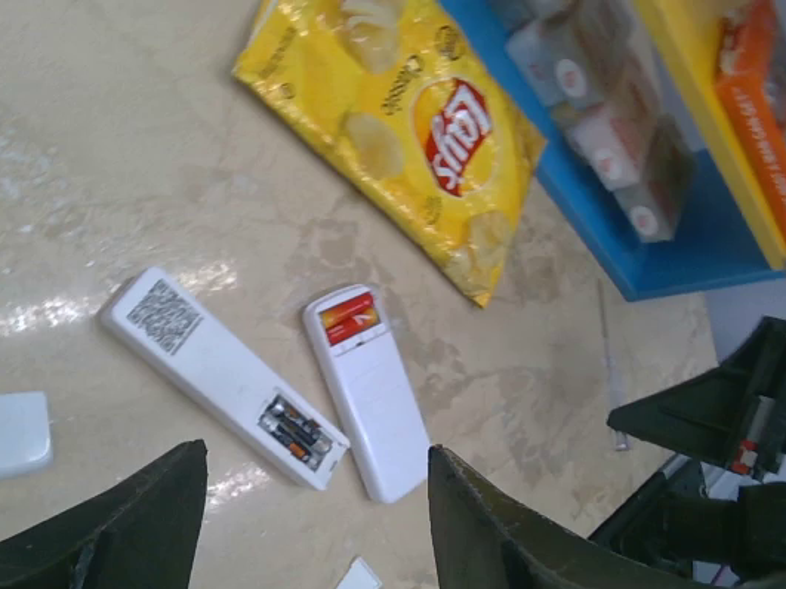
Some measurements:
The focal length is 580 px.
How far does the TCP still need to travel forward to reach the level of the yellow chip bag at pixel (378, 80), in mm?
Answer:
314 mm
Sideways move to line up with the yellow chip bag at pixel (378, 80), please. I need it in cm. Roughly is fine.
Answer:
right by 3 cm
